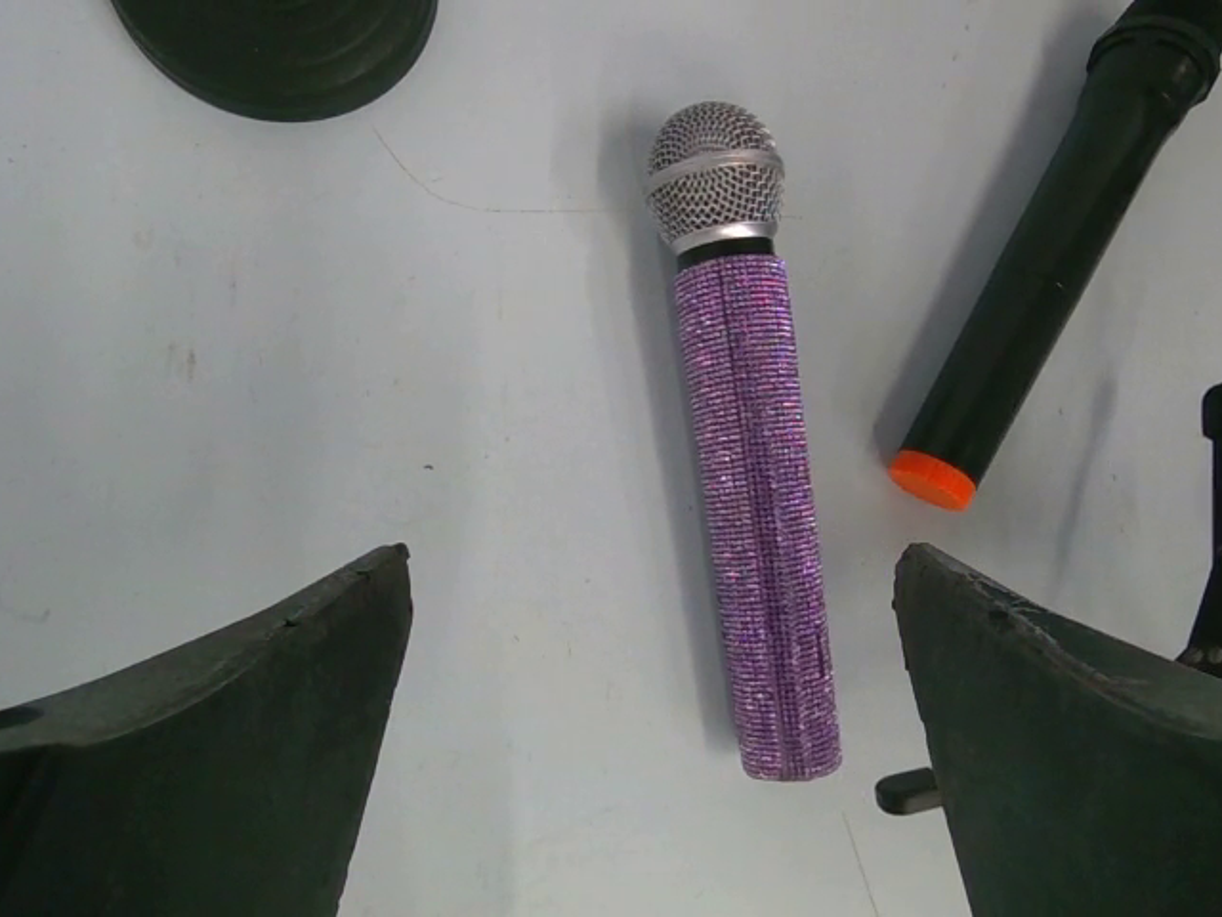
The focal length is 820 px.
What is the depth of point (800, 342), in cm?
32.8
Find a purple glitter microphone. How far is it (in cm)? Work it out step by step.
Pixel: (713, 161)
Edges: (708, 103), (774, 780)
Size in pixels = √((774 − 708)² + (780 − 103)²) = 680 px
Actual size ≈ 23.3 cm
Distance = focal length × actual size / size in pixels = 820 × 23.3 / 680 = 28.1 cm
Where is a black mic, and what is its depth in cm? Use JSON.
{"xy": [1152, 65], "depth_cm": 32.6}
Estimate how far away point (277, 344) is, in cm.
28.6
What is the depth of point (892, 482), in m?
0.332
